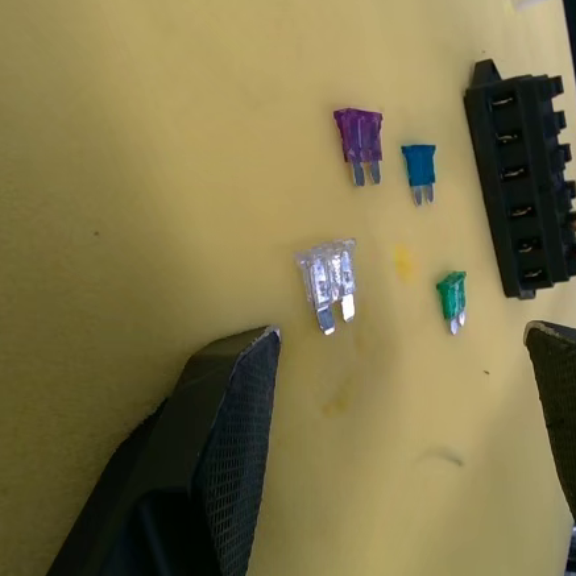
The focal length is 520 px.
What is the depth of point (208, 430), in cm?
6.1
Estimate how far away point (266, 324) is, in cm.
10.0
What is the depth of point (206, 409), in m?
0.06
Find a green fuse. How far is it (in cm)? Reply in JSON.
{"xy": [451, 288], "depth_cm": 17.1}
